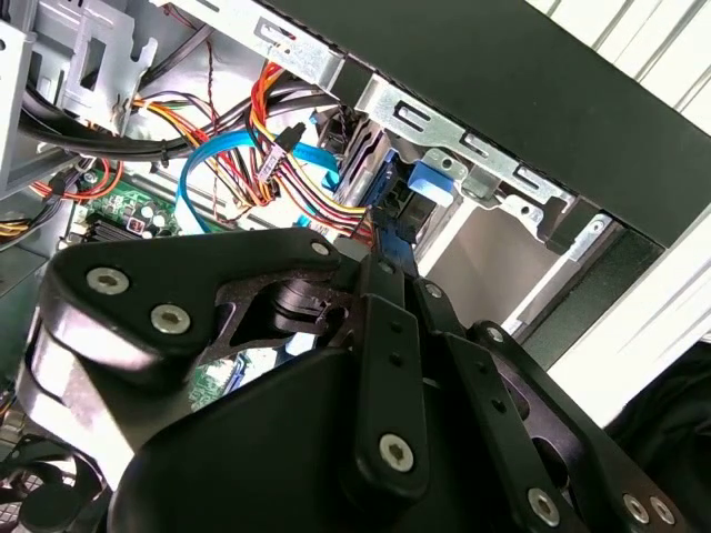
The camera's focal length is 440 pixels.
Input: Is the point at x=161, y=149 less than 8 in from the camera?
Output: No.
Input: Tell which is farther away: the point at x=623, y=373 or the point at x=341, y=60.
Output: The point at x=623, y=373.
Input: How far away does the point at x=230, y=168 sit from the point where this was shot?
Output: 9.5 in.
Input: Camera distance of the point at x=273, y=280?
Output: 3.9 in.
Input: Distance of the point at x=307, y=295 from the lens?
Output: 4.3 in.
